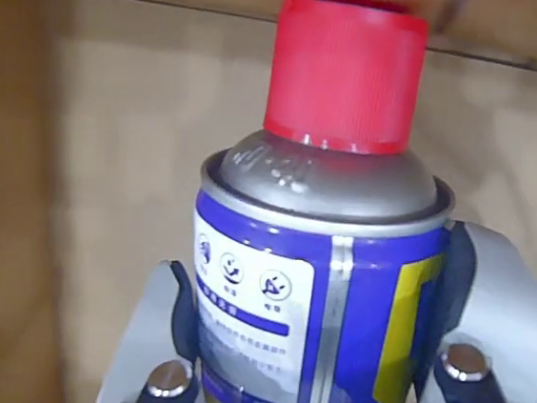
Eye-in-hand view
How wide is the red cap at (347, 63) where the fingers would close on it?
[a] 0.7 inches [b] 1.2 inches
b
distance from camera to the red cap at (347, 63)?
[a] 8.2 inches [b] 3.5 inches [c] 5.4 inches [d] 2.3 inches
b
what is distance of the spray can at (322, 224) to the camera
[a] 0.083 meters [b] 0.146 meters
a
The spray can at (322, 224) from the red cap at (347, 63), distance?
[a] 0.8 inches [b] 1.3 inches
b
